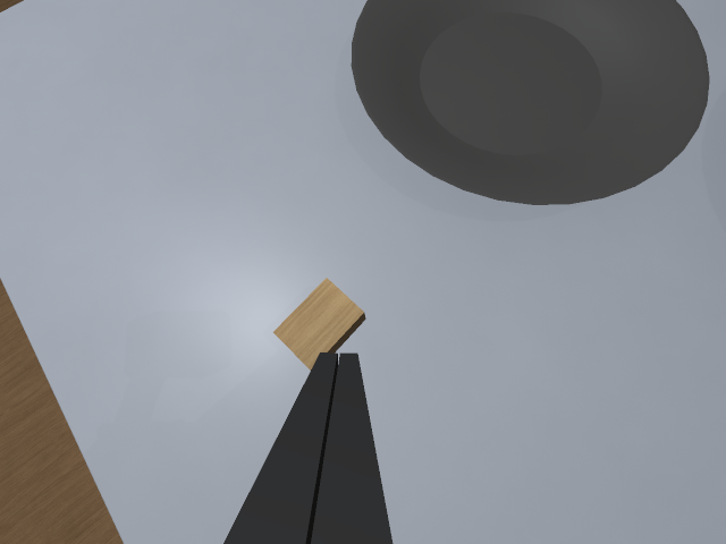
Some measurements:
[request] From where the fingers are now, what move reaches the plate near (532,92)? Give all three directions. In inches, please. Digits only. Count right and down and forward as positive.
[reply] (4.3, -4.1, 5.1)
[request] Quick one: gripper-relative move to the block near (320,323), all three components, in inches? Digits only. Positive means right and down and forward.
[reply] (-0.4, 0.0, 1.2)
[request] What is the forward (approach-axis) distance from the jaw tips to the spot at (508,8), in inches? Digits only.
[reply] 6.7
[request] Depth estimate for the spot at (119,256), please. In inches, please. Digits only.
[reply] 7.0
[request] Robot, how far are your fingertips from the spot at (647,303), in inches? Digits only.
[reply] 6.4
[request] What's the planar correction from the current tool axis to the spot at (508,8), in inches? Digits only. Positive means right and down.
[reply] (4.1, -6.3)
[request] So is the spot at (119,256) left of the fingers, or right of them?
[reply] left
[request] wrist cam: the spot at (119,256) above or below the jaws' center line, how far
In inches, please. Digits only. Use signs: + is down.
[reply] -0.6
